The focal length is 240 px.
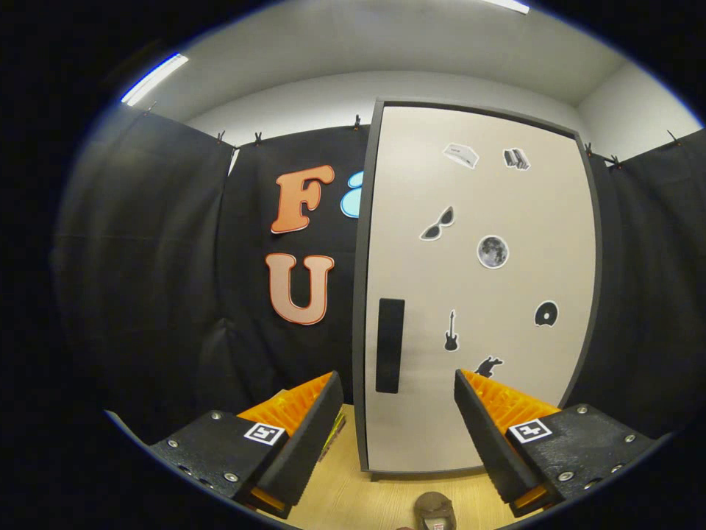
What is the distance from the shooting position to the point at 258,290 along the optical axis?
0.980m

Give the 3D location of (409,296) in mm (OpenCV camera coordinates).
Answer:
(70, 44, 290)

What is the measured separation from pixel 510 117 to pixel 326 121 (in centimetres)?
99.9

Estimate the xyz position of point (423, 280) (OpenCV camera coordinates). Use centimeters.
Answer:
(8.7, 2.1, 28.7)

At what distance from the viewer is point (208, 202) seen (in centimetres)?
100.5

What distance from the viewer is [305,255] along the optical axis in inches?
36.14

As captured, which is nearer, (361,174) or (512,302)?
(512,302)

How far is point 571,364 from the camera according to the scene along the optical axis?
0.739 feet

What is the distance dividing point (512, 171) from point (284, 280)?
864mm

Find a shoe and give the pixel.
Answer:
[435,509]

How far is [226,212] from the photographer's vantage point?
104.3 cm

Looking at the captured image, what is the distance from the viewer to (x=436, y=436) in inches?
10.86

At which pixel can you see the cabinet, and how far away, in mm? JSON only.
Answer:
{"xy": [479, 287], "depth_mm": 270}

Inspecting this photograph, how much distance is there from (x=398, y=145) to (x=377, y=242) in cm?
16.5

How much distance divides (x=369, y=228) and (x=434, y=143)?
17.2 cm

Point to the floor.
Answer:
(353, 501)

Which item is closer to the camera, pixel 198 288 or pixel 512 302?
pixel 512 302

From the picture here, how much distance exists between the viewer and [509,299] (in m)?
0.260

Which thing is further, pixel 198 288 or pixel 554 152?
pixel 198 288

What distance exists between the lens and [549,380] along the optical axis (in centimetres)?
23.4
